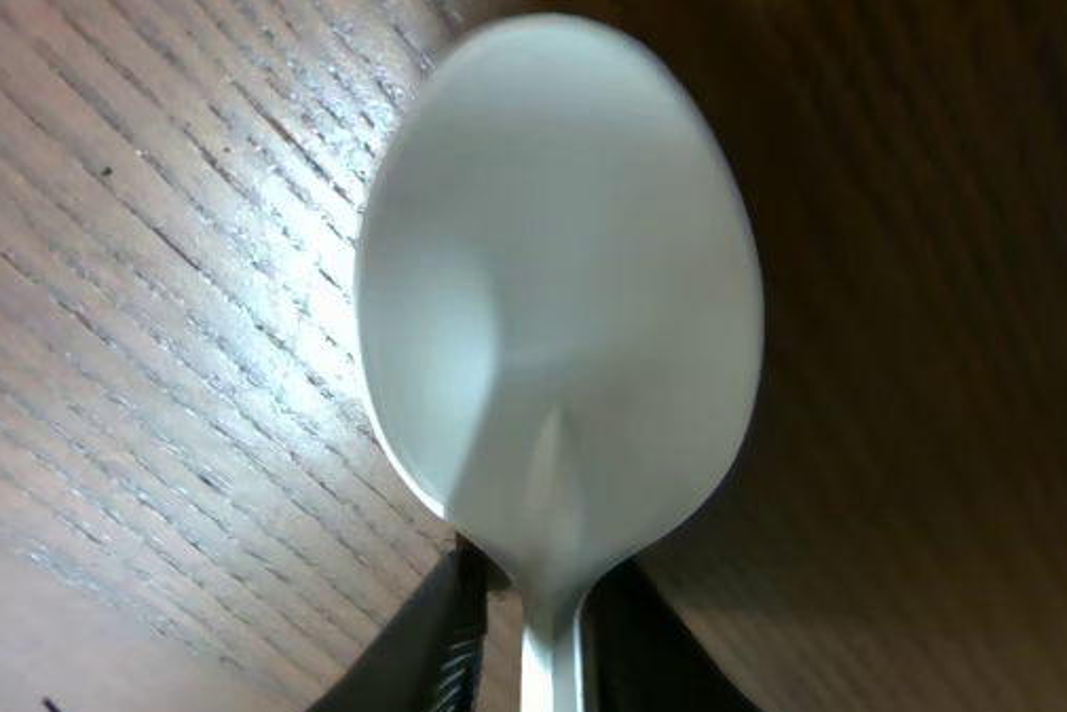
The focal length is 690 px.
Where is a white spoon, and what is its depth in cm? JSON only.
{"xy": [560, 279], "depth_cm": 6.5}
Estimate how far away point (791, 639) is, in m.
0.10
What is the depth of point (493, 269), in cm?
6.5
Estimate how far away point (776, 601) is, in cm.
9.6
